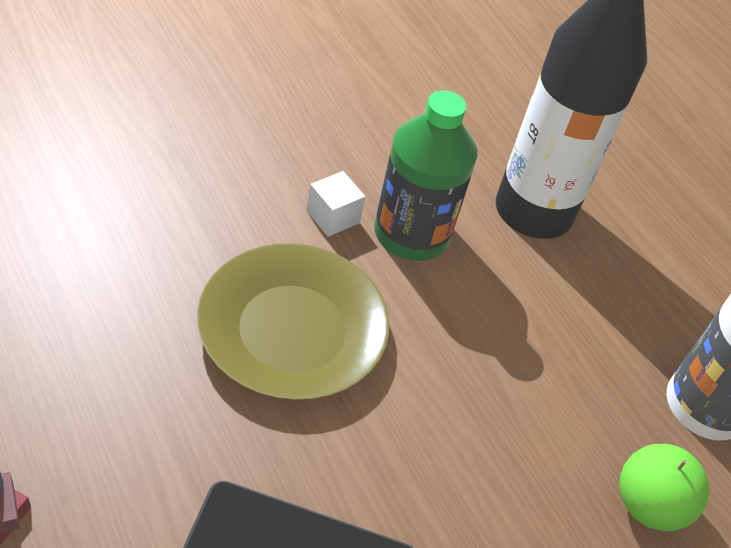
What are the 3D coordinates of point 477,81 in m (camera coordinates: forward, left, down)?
(1.014, -0.117, -0.201)

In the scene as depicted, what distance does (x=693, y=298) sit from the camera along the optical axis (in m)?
0.865

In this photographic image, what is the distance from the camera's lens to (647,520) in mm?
689

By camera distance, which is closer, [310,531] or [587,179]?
[310,531]

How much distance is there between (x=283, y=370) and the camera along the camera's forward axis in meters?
0.751

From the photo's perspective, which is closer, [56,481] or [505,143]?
[56,481]

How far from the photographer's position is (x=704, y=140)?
1.007 meters

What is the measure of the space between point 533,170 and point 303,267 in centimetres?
21.3

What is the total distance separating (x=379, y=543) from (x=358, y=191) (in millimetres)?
310

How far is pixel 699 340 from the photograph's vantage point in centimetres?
74.8

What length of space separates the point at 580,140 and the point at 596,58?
0.255 ft

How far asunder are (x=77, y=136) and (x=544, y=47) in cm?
51.0

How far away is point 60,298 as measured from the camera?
0.769 meters

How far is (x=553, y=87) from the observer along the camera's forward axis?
2.528ft

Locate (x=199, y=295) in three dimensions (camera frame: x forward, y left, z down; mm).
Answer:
(790, 135, 18)

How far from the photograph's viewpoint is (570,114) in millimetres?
773

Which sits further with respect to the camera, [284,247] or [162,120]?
[162,120]
